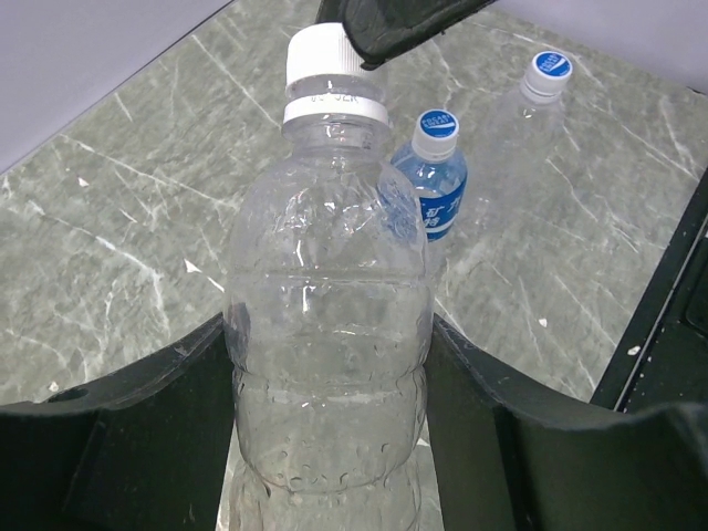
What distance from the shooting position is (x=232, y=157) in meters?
0.550

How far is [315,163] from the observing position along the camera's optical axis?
0.359ft

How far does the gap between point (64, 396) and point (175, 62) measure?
0.673 meters

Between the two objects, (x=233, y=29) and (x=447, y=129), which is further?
(x=233, y=29)

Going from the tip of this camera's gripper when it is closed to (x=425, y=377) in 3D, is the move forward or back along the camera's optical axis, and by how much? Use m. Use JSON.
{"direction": "back", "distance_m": 0.024}

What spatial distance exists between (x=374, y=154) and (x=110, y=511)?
0.314ft

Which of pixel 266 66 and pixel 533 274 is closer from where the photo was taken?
pixel 533 274

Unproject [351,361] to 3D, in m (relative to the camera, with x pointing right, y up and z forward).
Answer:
(0.000, -0.022, 0.102)

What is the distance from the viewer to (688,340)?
0.437 m

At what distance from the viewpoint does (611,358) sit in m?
0.435

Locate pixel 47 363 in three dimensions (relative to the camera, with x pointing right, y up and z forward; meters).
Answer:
(-0.313, -0.098, 0.439)

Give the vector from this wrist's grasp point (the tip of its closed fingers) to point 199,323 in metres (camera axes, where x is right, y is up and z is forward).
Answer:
(-0.155, -0.041, 0.306)

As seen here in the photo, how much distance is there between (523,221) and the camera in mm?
503

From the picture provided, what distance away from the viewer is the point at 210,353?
4.27 inches

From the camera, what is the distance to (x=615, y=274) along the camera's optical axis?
1.548ft

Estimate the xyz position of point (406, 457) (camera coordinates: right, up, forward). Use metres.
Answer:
(0.015, -0.051, 0.116)

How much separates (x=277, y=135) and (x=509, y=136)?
31.1 cm

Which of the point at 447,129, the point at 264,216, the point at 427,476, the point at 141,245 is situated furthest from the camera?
the point at 141,245

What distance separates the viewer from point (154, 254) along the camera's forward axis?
49.2cm

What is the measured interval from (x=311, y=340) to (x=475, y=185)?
18.46 inches

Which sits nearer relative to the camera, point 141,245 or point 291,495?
point 291,495

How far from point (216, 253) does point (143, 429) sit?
0.435 m

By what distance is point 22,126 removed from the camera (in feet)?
1.786

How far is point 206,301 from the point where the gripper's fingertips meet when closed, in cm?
35.2

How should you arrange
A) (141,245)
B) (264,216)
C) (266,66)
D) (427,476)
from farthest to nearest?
(266,66) > (141,245) > (427,476) > (264,216)

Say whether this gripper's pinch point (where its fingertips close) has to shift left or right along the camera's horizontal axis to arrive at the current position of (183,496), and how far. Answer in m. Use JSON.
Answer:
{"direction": "left", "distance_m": 0.030}

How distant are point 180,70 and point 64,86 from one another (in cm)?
15.0
